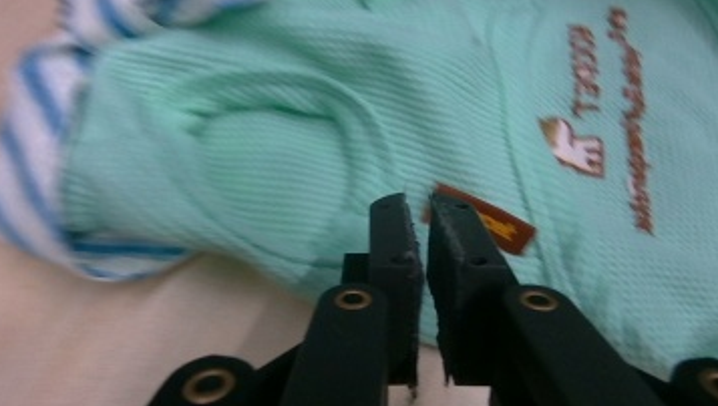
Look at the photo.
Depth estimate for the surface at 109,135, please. 11.5 centimetres
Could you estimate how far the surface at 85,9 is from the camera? 12.1 centimetres
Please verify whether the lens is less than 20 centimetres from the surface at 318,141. Yes
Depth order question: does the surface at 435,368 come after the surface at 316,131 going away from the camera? No
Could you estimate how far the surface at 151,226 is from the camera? 11.2 centimetres
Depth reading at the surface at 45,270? 12.2 centimetres
